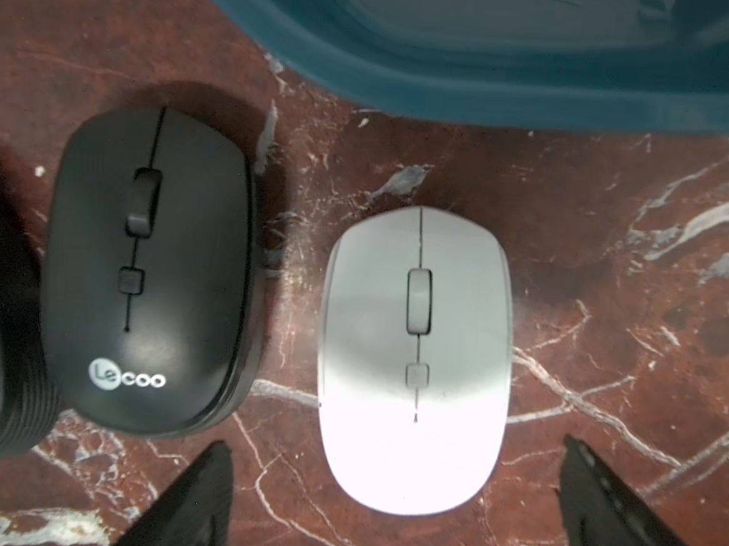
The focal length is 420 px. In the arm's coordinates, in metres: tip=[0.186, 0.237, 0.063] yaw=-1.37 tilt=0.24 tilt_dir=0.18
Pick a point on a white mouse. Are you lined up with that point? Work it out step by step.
White mouse: pixel (415, 359)
Spot straight below the gripper: (398, 394)
Offset right in the picture ≈ 0.005 m
Offset up in the picture ≈ 0.009 m
Picture right, in the arm's axes = (cos(yaw), sin(yaw)) = (cos(-1.37), sin(-1.37)) = (0.199, -0.980)
Picture up, in the arm's axes = (-sin(yaw), cos(yaw)) = (0.980, 0.199)
Move = offset right × picture right + offset up × picture up = 0.005 × (0.199, -0.980) + 0.009 × (0.980, 0.199) = (0.010, -0.003) m
New position = tip + move = (0.186, 0.237) + (0.010, -0.003) = (0.196, 0.234) m
Length of the move = √(0.010² + (-0.003)²) = 0.010 m
Lined up (within 0.02 m)? 0.010 < 0.02, so yes
